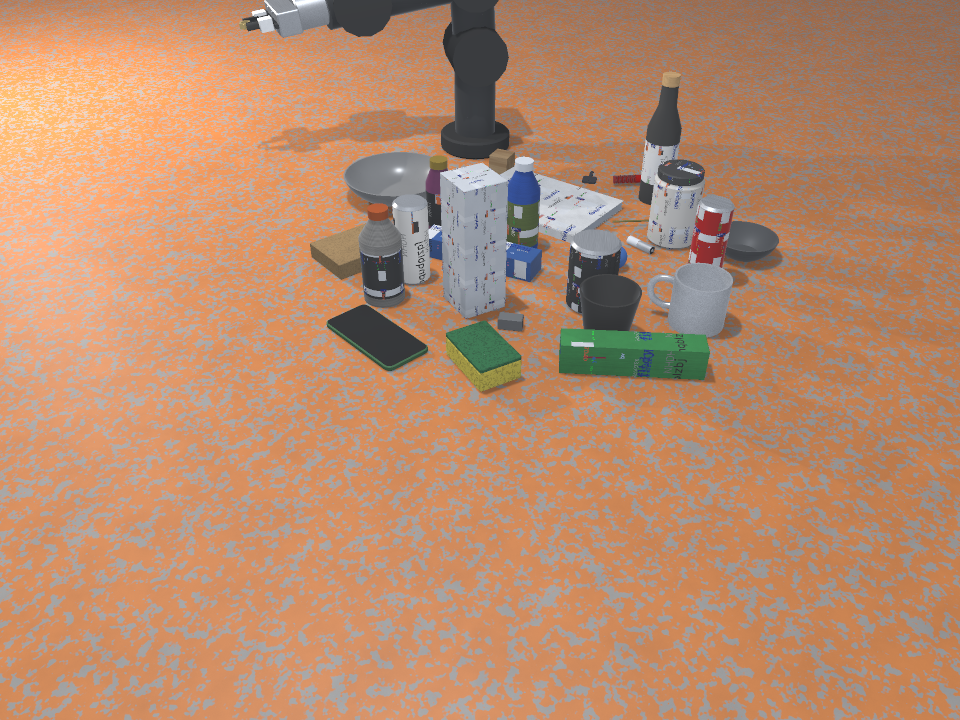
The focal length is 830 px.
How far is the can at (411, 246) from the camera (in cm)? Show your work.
True size ~ 14.0 cm
Endpoints: (409, 194), (413, 284)
Size in the image = sqrt((413 - 409)**2 + (284 - 194)**2) = 90 px
Distance from the camera = focal length * true size / size in the image = 830 * 14.0 / 90 = 129.1 cm
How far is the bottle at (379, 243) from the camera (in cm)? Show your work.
True size ~ 15.7 cm
Endpoints: (376, 203), (386, 307)
Size in the image = sqrt((386 - 376)**2 + (307 - 203)**2) = 104 px
Distance from the camera = focal length * true size / size in the image = 830 * 15.7 / 104 = 125.3 cm
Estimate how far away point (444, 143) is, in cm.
170.7
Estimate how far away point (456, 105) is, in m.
1.676
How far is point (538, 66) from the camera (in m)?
2.166
